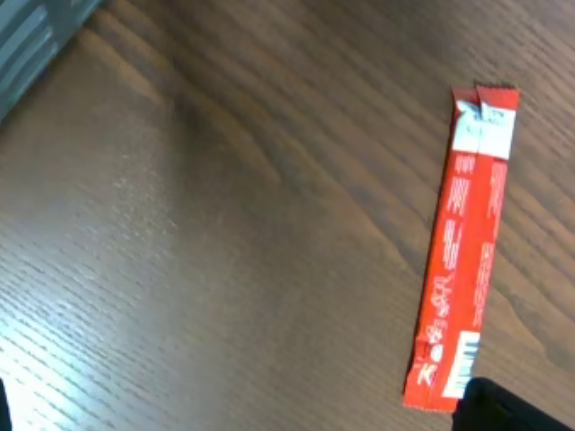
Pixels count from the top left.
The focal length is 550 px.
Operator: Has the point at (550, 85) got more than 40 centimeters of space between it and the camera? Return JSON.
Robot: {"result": false}
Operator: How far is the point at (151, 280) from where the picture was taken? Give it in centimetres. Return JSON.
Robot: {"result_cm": 24.3}
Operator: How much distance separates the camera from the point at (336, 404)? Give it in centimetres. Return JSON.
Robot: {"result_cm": 26.4}
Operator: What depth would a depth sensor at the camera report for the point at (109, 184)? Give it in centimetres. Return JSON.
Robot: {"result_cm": 23.8}
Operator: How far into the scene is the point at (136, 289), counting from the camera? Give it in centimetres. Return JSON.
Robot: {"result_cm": 24.1}
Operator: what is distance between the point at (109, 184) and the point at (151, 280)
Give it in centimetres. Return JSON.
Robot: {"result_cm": 4.7}
